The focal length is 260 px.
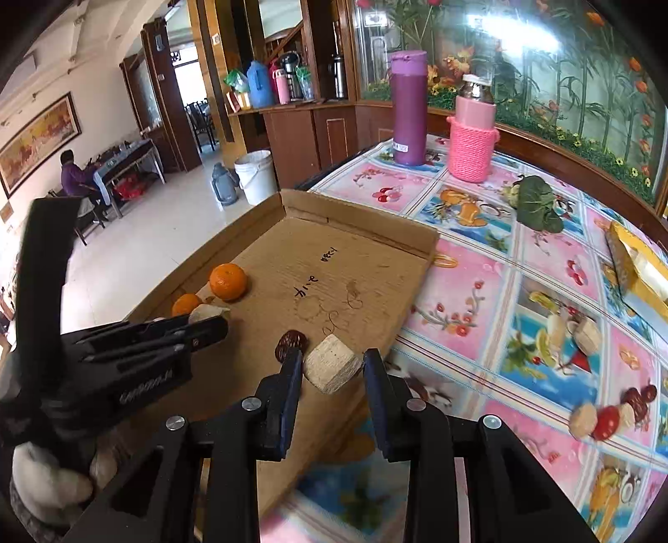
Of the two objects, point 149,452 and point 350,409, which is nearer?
point 149,452

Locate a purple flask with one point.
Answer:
(409, 107)

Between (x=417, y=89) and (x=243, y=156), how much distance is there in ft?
5.967

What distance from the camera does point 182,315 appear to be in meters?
0.182

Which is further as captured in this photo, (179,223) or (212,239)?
(179,223)

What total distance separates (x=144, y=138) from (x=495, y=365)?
4.939 meters

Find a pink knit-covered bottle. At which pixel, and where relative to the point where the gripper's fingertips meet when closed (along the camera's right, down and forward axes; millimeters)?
[473, 133], offset (218, -273, 164)

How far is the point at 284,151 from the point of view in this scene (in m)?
1.481

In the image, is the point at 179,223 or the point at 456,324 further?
the point at 179,223

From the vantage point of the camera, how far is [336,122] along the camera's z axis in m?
1.223

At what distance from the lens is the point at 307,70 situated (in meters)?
1.155

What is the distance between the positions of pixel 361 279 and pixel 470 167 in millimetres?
293

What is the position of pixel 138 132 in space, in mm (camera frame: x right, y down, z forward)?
(-3341, -2717, 2899)

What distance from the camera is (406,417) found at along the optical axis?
7.2cm

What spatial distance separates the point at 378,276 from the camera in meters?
0.238

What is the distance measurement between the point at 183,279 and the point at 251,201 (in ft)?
6.002

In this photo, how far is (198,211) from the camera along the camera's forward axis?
199.5cm

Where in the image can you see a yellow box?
(639,262)

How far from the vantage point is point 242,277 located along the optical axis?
0.226 meters

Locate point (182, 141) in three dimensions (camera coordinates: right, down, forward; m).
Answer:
(-2.025, -2.016, 2.665)
